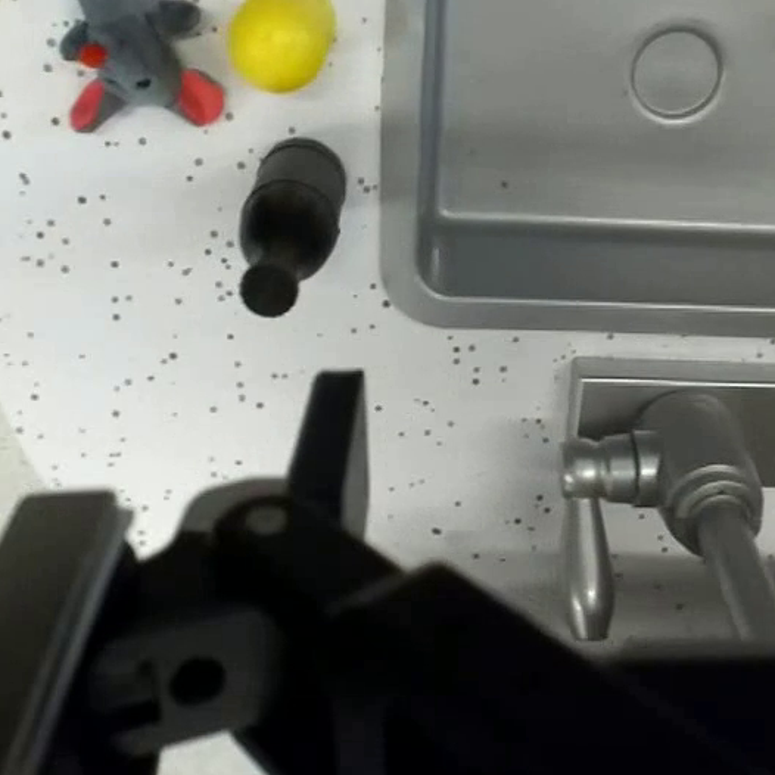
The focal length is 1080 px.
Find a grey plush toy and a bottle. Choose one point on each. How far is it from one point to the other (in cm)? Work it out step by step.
Grey plush toy: at (121, 16), depth ~ 35.8 cm
Bottle: at (295, 221), depth ~ 33.7 cm
Offset in the image plane ~ 9.2 cm
Depth offset = 35.8 - 33.7 = 2.1 cm
Straight-line distance = sqrt(offset in the image plane**2 + depth offset**2) = sqrt(9.2**2 + 2.1**2) = 9.4 cm
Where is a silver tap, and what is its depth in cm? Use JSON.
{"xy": [702, 460], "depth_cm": 39.3}
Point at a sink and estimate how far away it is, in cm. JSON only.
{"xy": [407, 90], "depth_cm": 39.5}
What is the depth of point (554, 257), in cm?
46.4
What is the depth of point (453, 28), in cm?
44.9
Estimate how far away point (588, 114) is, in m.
0.470
